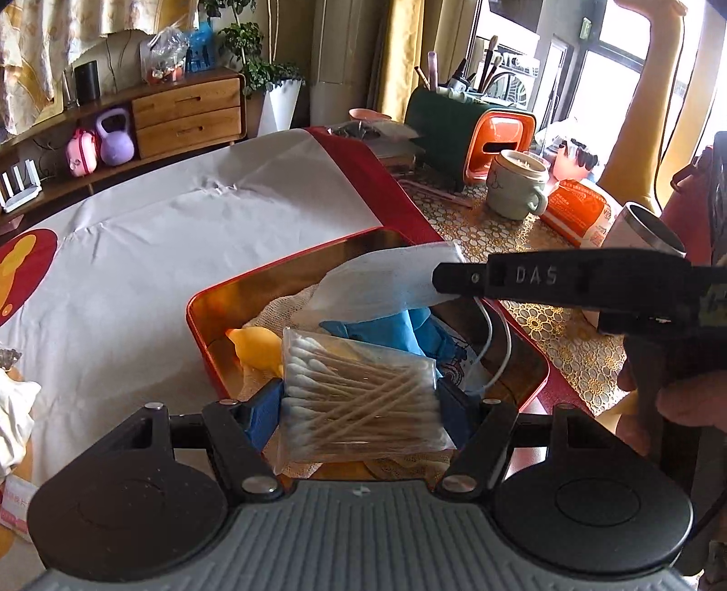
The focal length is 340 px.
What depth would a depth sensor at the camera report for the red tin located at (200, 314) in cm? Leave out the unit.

20.3

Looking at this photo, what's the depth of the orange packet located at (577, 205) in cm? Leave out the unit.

40.0

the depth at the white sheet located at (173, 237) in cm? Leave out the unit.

32.8

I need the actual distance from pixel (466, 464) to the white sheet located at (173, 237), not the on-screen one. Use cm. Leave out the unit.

36.4

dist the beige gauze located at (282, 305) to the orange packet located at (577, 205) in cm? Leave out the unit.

42.3

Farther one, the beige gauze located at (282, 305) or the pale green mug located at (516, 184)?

pale green mug

